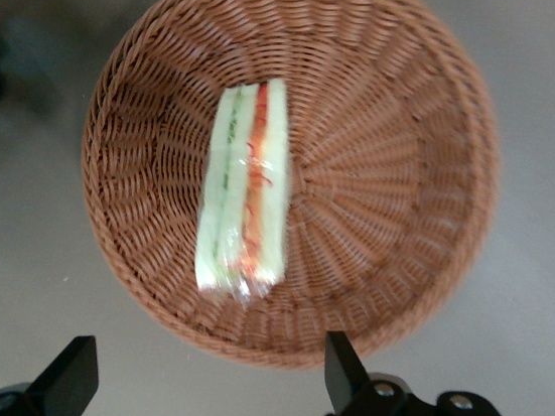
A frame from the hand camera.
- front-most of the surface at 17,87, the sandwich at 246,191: The sandwich at 246,191
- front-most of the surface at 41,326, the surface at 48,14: The surface at 48,14
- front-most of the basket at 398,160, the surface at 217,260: The surface at 217,260
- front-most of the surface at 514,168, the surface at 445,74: The surface at 445,74
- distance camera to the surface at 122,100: 11.0 inches
